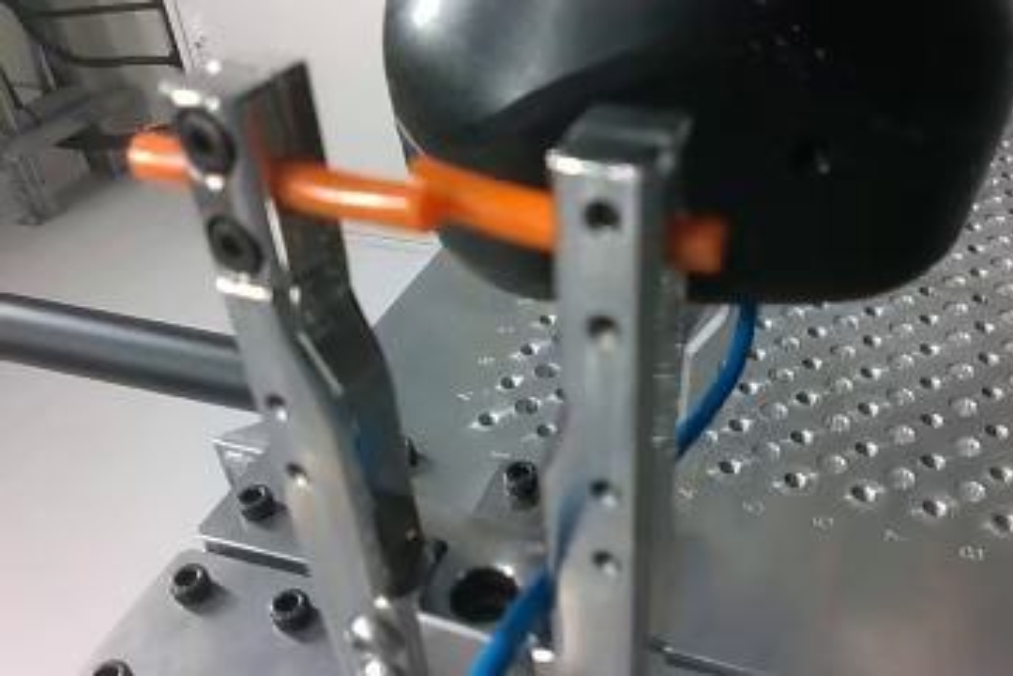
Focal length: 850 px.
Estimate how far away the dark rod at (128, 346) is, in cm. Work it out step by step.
True size ≈ 3.0 cm
Edge pixels: (121, 385), (135, 316)
Size in the image = √((135 - 121)² + (385 - 316)²) = 70 px
Distance from the camera = focal length × true size / size in the image = 850 × 3.0 / 70 = 36.4 cm
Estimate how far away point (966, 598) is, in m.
0.227
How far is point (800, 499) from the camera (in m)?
0.255
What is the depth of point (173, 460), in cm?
130.1
